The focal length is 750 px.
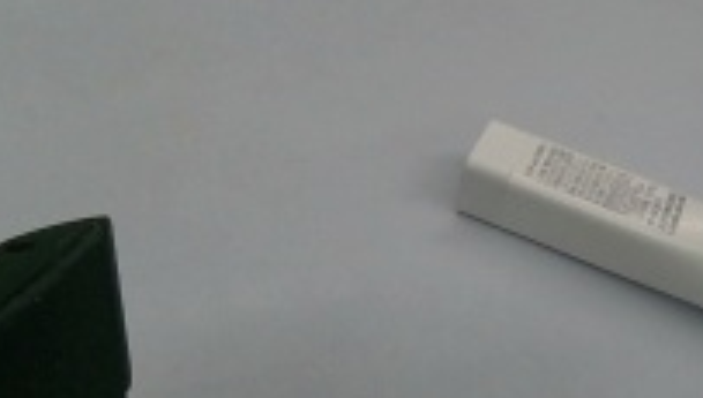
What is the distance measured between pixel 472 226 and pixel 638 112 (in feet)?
0.238

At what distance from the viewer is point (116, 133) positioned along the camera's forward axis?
0.212m

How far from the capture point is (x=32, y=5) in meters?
0.243

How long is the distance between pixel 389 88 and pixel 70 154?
9.0 cm

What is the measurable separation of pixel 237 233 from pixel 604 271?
9.4 cm

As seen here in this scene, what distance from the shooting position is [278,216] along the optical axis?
19.6 centimetres

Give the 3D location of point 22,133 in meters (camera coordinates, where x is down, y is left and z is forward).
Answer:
(-0.017, 0.086, 0.210)

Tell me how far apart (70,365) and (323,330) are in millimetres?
97

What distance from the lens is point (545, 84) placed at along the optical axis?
0.231 meters

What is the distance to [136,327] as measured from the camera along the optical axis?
0.175 meters

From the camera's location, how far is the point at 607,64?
0.238 m

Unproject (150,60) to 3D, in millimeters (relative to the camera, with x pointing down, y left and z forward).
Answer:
(-40, 58, 231)

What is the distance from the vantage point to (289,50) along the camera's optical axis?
23.6cm

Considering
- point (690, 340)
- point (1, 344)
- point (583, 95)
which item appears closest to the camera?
point (1, 344)

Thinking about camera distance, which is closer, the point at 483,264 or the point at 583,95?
the point at 483,264

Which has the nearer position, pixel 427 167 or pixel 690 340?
pixel 690 340

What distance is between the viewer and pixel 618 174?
0.180 metres

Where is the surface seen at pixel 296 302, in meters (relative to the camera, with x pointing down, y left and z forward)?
(0.025, 0.013, 0.180)

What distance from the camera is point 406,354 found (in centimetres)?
17.2

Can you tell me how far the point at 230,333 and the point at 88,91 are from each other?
0.089 meters

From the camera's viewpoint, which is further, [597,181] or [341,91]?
[341,91]

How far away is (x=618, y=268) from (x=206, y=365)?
0.100 metres

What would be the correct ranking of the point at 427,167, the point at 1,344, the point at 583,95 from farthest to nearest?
the point at 583,95, the point at 427,167, the point at 1,344
